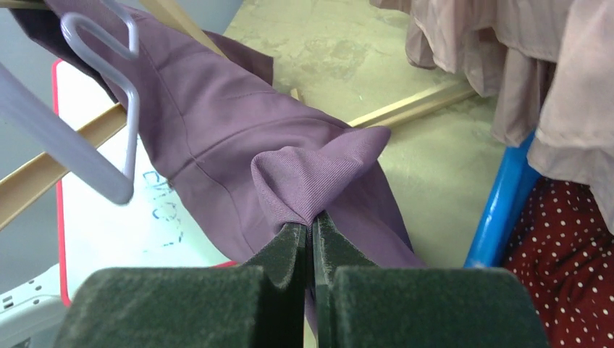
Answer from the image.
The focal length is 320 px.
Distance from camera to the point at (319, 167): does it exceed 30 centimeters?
No.
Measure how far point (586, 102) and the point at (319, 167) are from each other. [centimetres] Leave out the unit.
9.0
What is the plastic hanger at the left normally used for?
Hanging up clothes
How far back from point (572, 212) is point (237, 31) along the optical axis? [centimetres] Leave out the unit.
45.0
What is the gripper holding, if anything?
It is holding a piece of purple fabric.
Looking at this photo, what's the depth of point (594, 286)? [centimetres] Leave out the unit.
27.2
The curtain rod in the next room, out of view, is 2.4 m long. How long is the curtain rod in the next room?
2.4 m
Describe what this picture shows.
A dark gripper pinches a piece of purple fabric, with a pale plastic hanger and wooden bars at the left and more hanging cloth at the right.
